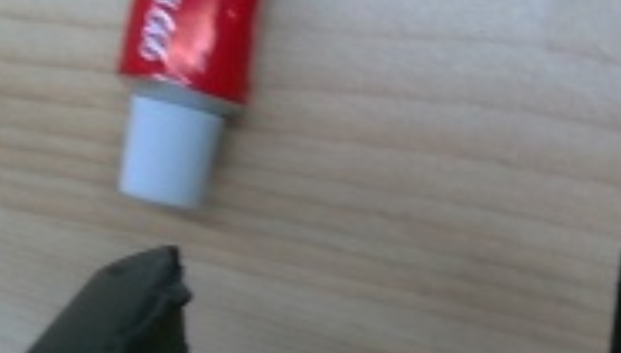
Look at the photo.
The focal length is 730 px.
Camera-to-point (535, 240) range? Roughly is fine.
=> 13 centimetres
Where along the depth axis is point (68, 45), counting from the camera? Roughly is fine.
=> 13 centimetres
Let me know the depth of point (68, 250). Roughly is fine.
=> 14 centimetres
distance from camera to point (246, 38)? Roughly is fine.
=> 12 centimetres
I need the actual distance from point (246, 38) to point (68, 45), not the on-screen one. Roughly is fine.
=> 4 centimetres
